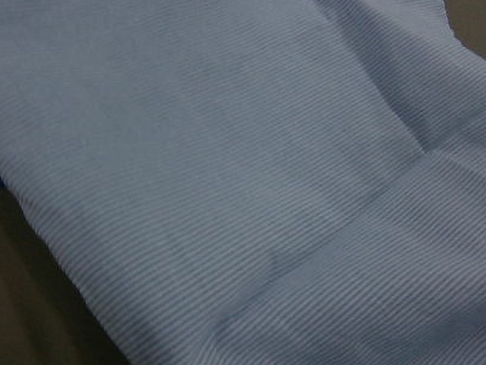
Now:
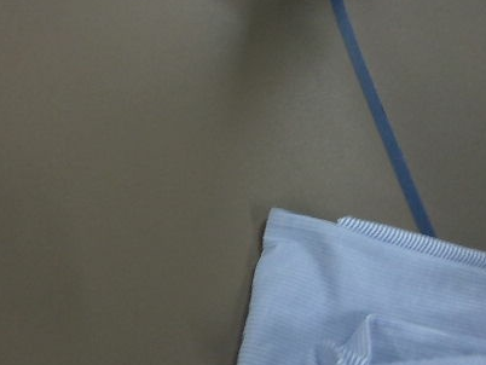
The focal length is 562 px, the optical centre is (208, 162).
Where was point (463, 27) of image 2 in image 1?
out of view
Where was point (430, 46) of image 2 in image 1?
out of view
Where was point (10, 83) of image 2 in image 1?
out of view
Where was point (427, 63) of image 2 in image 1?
out of view
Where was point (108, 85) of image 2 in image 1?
out of view
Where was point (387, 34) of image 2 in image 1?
out of view
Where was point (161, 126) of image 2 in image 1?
out of view
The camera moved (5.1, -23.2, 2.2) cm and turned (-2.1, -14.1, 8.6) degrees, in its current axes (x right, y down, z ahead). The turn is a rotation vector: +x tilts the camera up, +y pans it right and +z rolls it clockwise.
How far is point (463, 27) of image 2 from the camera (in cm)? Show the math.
Match in image 1: out of view, so can't triangulate
Estimated depth ~ 42.3 cm
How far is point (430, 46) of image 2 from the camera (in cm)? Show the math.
Match in image 1: out of view, so can't triangulate
Estimated depth ~ 41.2 cm
